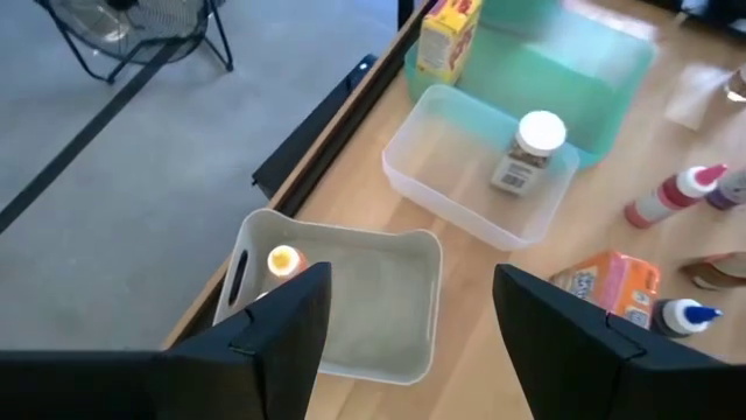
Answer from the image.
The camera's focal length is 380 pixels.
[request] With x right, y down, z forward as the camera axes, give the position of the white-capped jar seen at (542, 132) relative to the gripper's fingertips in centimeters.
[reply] 15.0, -9.8, 25.4
